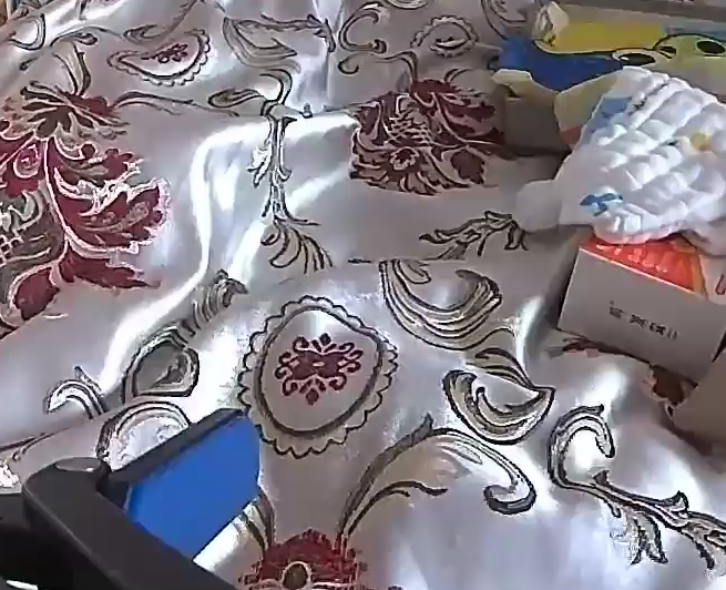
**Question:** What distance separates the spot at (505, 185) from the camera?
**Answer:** Roughly 51.5 centimetres from the viewpoint.

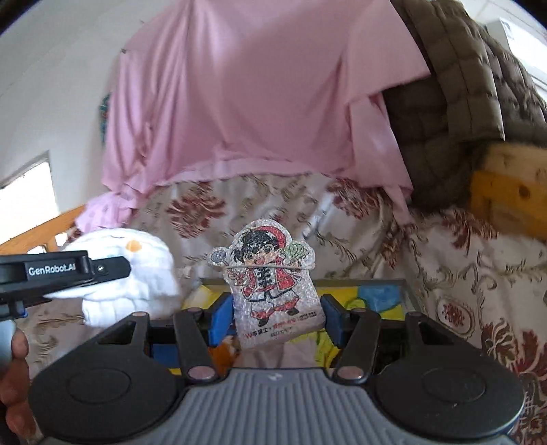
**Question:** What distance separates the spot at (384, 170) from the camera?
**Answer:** Roughly 55.5 centimetres from the viewpoint.

